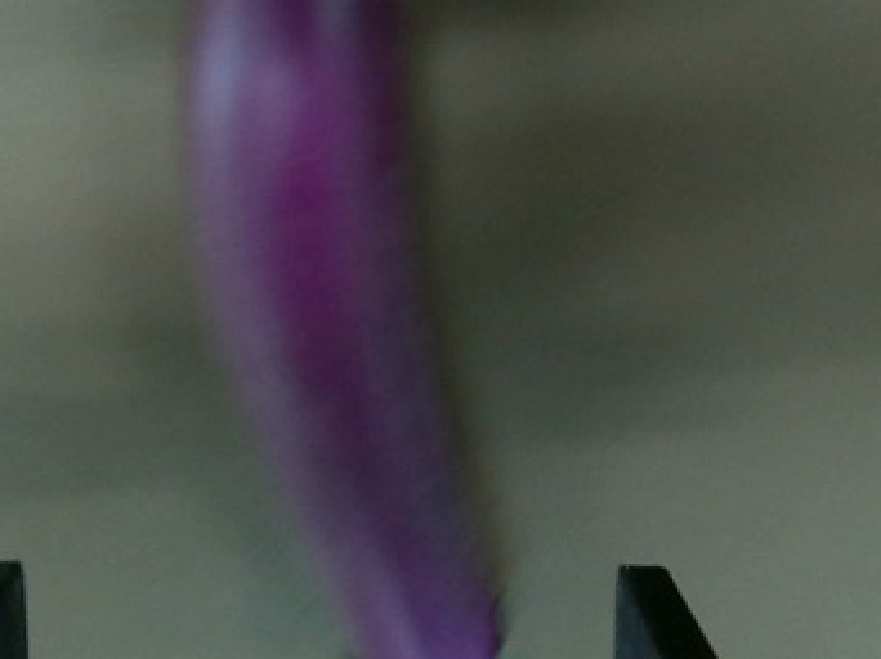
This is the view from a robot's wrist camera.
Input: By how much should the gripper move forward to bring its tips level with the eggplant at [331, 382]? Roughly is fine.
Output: 4 cm
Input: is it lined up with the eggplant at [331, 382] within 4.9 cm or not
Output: yes
